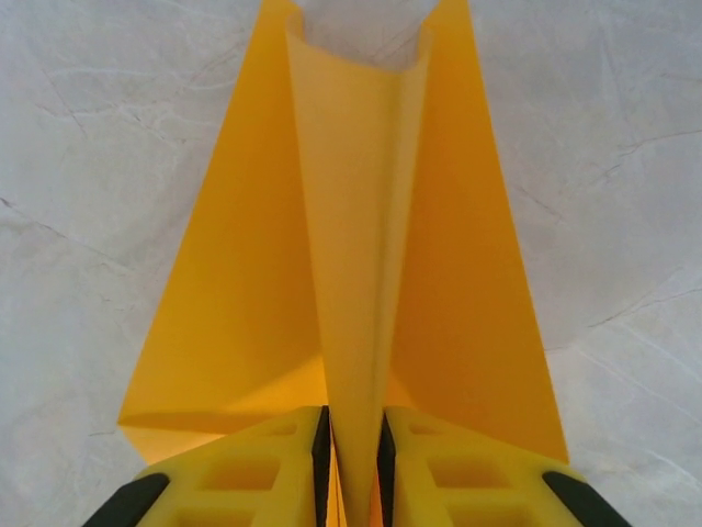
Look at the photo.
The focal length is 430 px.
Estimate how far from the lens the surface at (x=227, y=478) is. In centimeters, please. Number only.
6.9
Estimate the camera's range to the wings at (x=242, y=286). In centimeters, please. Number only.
10.8
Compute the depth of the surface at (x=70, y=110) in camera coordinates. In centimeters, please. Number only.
10.2
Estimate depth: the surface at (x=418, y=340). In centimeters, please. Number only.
11.1
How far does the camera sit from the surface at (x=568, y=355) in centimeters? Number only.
11.4
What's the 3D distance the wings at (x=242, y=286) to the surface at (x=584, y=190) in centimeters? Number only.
8.8
